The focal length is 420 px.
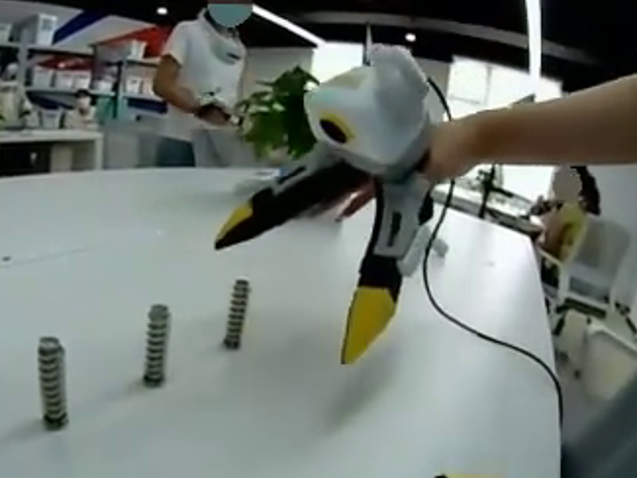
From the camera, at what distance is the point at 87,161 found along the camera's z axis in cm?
317.0

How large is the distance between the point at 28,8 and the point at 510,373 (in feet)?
20.867

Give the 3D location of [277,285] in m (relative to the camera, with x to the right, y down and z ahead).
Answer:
(-0.049, 0.055, 0.496)

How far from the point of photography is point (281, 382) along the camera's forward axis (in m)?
0.300

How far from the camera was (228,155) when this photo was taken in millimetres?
1639

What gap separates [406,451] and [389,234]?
0.488ft

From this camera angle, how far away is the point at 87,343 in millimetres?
280

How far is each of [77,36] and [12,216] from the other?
585.1 cm

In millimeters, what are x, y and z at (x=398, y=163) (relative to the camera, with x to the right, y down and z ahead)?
(55, -50, 271)

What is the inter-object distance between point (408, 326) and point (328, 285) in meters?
0.123

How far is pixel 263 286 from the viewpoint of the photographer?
1.576 feet

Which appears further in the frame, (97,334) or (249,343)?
(249,343)

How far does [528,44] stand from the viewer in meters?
4.384

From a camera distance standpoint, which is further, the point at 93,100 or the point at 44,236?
the point at 93,100

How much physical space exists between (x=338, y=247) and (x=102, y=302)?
45.3 cm

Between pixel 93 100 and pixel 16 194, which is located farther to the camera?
pixel 93 100

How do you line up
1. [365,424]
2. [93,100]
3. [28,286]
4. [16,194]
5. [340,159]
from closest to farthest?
[365,424], [340,159], [28,286], [16,194], [93,100]

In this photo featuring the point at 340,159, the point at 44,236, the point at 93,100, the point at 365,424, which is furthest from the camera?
the point at 93,100

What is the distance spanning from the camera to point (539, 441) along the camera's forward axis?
0.291 m

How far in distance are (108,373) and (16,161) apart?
141.38 inches

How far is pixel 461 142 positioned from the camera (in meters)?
0.309

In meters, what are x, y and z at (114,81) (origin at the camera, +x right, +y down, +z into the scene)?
(-2.124, -1.818, 3.944)

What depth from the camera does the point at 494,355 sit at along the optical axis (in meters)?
0.438
